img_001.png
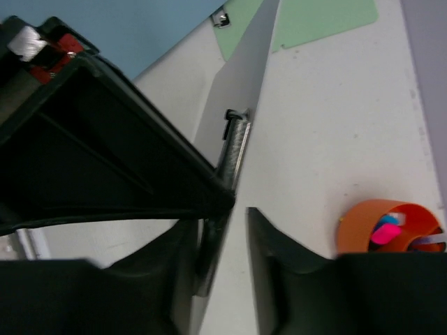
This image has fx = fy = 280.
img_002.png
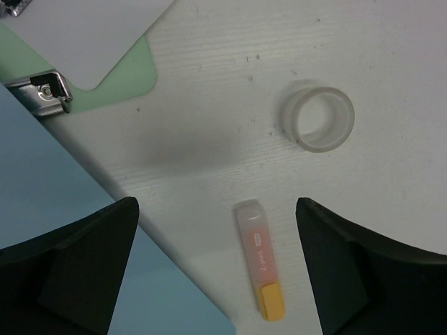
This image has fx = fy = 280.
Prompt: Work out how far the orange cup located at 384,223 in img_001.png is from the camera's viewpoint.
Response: 0.394 meters

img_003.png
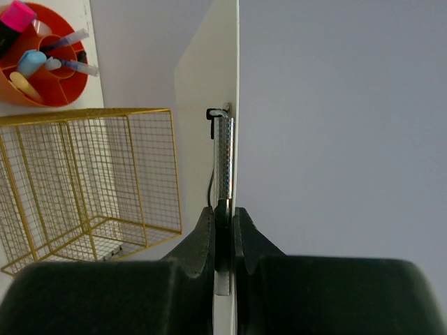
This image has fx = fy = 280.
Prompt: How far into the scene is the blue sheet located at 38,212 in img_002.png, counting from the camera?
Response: 0.204 meters

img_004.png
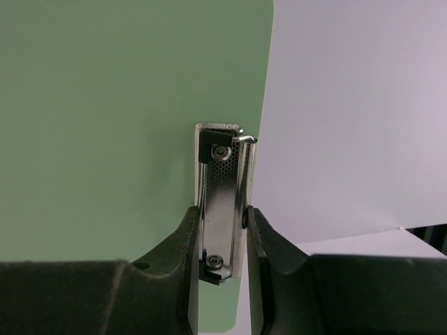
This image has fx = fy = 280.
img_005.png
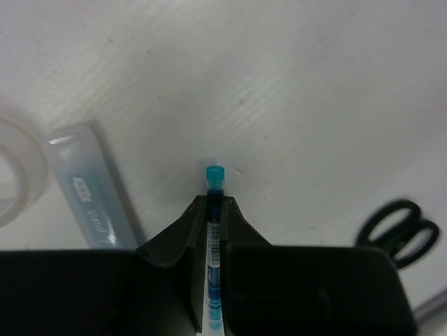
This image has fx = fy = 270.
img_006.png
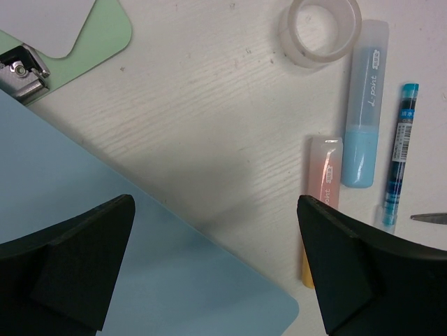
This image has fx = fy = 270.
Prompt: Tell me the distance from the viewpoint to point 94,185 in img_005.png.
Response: 0.127 meters

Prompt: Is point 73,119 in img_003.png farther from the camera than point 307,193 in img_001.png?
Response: no

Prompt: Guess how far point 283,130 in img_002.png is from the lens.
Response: 0.223 meters

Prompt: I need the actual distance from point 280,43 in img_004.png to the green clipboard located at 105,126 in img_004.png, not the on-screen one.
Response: 0.368 meters

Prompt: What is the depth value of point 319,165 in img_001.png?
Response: 0.485 meters

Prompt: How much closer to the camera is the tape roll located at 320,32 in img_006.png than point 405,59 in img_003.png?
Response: 0.222 meters

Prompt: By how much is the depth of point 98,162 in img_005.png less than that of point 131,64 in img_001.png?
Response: 0.278 meters

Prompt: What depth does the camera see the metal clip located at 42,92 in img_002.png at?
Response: 0.188 meters

